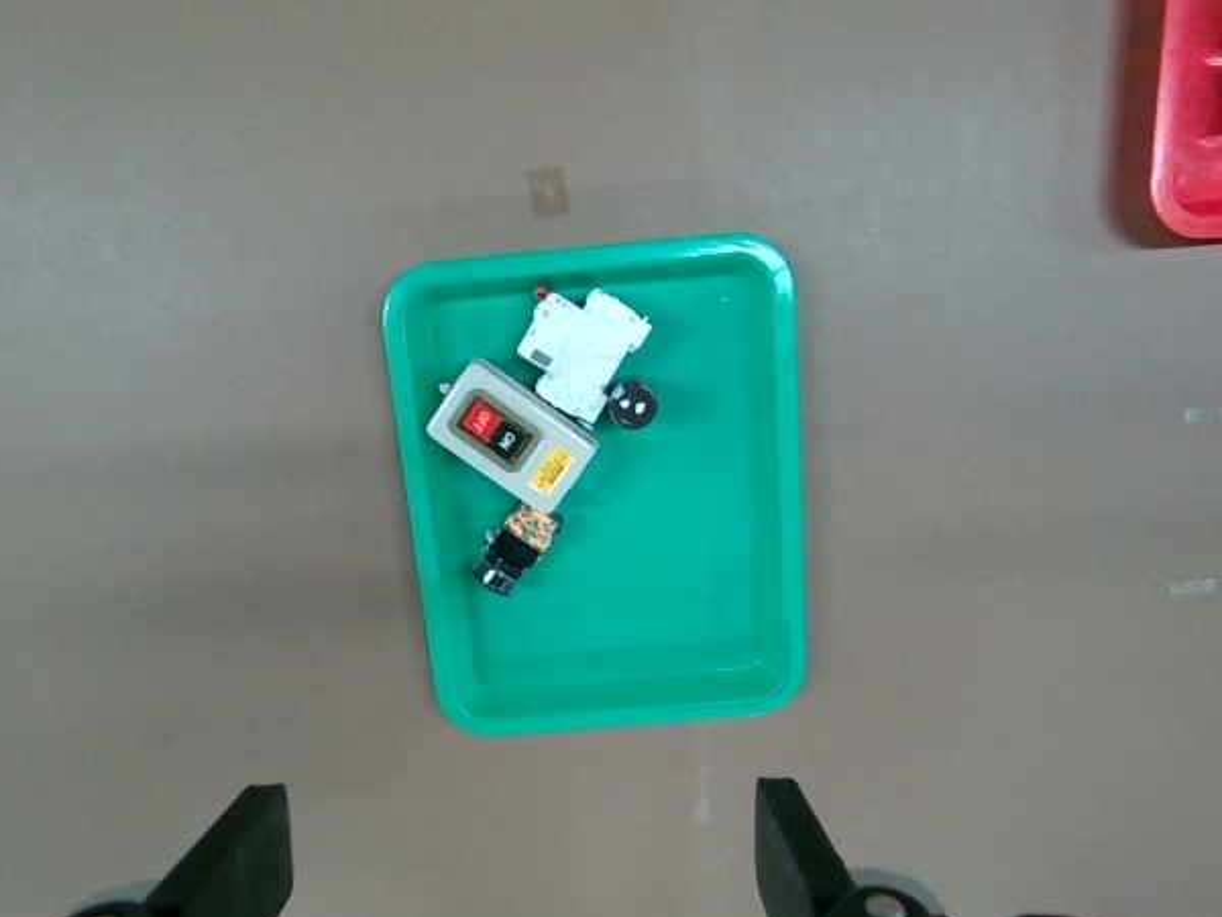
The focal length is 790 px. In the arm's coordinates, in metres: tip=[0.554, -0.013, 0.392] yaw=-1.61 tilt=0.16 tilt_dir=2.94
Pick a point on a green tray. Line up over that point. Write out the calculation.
Green tray: at (713, 591)
Where the gripper would land: (574, 463)
Gap right in the image ~ 0.098 m
Gap up in the image ~ -0.106 m
Image right, in the arm's axes = (cos(yaw), sin(yaw)) = (cos(-1.61), sin(-1.61)) = (-0.039, -0.999)
Image up, in the arm's axes = (-sin(yaw), cos(yaw)) = (0.999, -0.039)
Move = gap right * image right + gap up * image up = 0.098 * (-0.039, -0.999) + (-0.106) * (0.999, -0.039) = (-0.110, -0.094) m
Goal = tip + move = (0.554, -0.013) + (-0.110, -0.094) = (0.444, -0.107) m
Distance to move = sqrt((-0.110)**2 + (-0.094)**2) = 0.145 m
Lined up before moving (within 0.02 m)? 0.145 >= 0.02, so no
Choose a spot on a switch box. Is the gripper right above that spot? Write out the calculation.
Switch box: at (512, 433)
Where the gripper would land: (574, 463)
Gap right in the image ~ -0.038 m
Gap up in the image ~ 0.021 m
Image right, in the arm's axes = (cos(yaw), sin(yaw)) = (cos(-1.61), sin(-1.61)) = (-0.039, -0.999)
Image up, in the arm's axes = (-sin(yaw), cos(yaw)) = (0.999, -0.039)
Move = gap right * image right + gap up * image up = -0.038 * (-0.039, -0.999) + 0.021 * (0.999, -0.039) = (0.022, 0.037) m
Goal = tip + move = (0.554, -0.013) + (0.022, 0.037) = (0.576, 0.024) m
Distance to move = sqrt(0.022**2 + 0.037**2) = 0.043 m
Lined up (within 0.02 m)? 0.043 >= 0.02, so no
